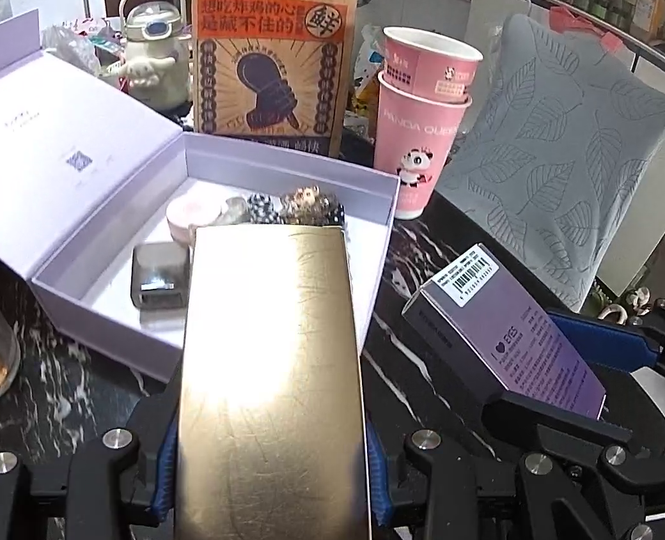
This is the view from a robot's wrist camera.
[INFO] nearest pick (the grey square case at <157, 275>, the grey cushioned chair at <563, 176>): the grey square case
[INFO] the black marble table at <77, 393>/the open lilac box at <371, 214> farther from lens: the open lilac box
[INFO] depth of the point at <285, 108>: 361mm
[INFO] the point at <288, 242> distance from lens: 109mm
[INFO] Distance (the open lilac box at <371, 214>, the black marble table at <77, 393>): 294mm
